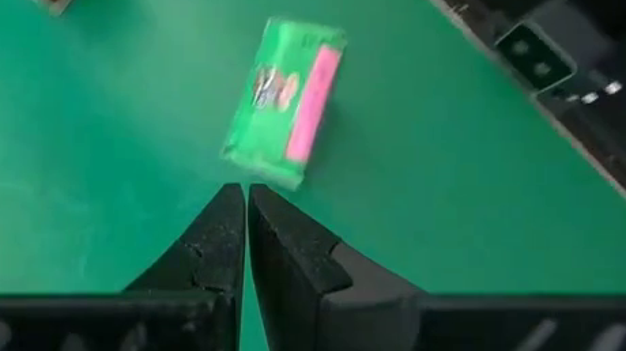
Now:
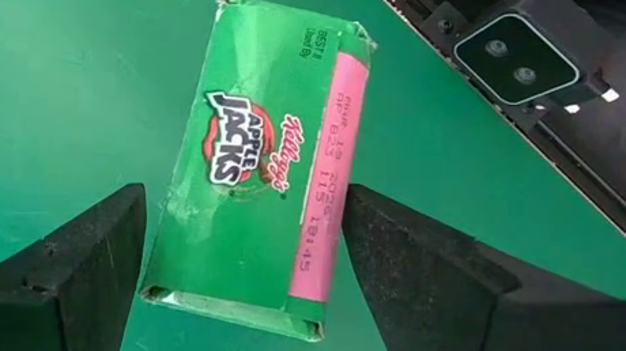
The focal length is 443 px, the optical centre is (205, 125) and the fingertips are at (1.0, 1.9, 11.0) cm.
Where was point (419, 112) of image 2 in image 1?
[461, 92]
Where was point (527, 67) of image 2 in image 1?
[543, 63]
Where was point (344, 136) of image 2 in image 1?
[320, 87]
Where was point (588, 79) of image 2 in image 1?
[591, 75]
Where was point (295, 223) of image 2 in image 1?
[289, 125]
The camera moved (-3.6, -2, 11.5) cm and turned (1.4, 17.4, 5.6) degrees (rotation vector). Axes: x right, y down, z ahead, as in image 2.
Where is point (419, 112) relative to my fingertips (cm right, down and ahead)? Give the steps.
Match in image 1: (461, 92)
Lens distortion: small
Without the rotation = (461, 92) rotated by (-1.4, -17.4, -5.6) degrees = (301, 90)
Disparity in x = 301 - 419 = -118 px
Pixels from centre = 301 - 205 = 96 px
Depth = (focal length × move right - pixels from centre × move ahead) / disparity = (443 × (-3.6) - 96 × 11.5) / (-118) = (-1594.8 - 1104) / (-118) = -2698.8 / (-118) = 22.9 cm
Right of the camera = (x - centre x) × depth / focal length = (419 - 205) × 22.9 / 443 = 11.1 cm
Down from the camera = (y - centre y) × depth / focal length = (112 - 125) × 22.9 / 443 = -0.7 cm
From the fingertips = (right, down, depth) - fingertips = (11.1, -0.7, 22.9) - (1.0, 1.9, 11.0) = (10.1, -2.6, 11.9) cm
Between the fingers? no
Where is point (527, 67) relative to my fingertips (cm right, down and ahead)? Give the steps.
Match in image 1: (543, 63)
Lens distortion: small
Without the rotation = (543, 63) rotated by (-1.4, -17.4, -5.6) degrees = (360, 61)
Disparity in x = 360 - 527 = -167 px
Pixels from centre = 360 - 205 = 155 px
Depth = (focal length × move right - pixels from centre × move ahead) / disparity = (443 × (-3.6) - 155 × 11.5) / (-167) = (-1594.8 - 1782.5) / (-167) = -3377.3 / (-167) = 20.2 cm
Right of the camera ≈ 14.9 cm
Down from the camera ≈ -2.7 cm
From the fingertips = (right, down, depth) - fingertips = (14.9, -2.7, 20.2) - (1.0, 1.9, 11.0) = (13.9, -4.6, 9.2) cm
Between the fingers? no
